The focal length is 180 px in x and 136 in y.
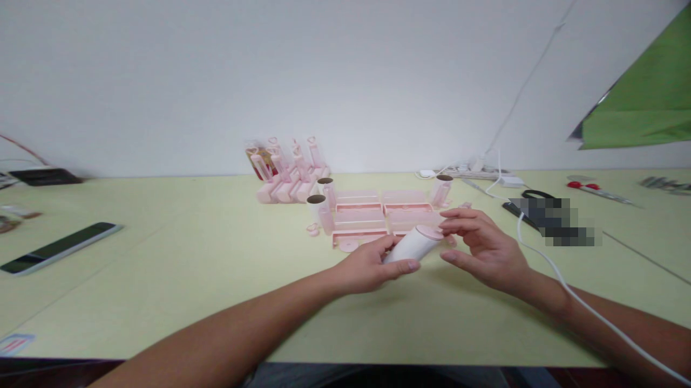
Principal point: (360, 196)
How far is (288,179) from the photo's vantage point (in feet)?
1.696

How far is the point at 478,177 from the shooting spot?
61.3cm

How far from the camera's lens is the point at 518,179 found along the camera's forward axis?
0.559 metres

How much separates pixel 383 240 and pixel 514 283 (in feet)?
0.531

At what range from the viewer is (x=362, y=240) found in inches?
14.46

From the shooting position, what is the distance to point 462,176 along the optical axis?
0.615 m

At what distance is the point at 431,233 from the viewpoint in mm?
244

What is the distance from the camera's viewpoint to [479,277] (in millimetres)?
199

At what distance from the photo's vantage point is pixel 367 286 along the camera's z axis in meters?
0.228

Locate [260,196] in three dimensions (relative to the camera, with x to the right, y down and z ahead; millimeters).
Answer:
(-279, 1, 491)

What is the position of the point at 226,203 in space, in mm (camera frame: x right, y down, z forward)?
(-389, 28, 510)

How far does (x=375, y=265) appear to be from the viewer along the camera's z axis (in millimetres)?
242

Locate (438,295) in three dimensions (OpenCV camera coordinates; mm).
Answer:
(121, 205, 274)
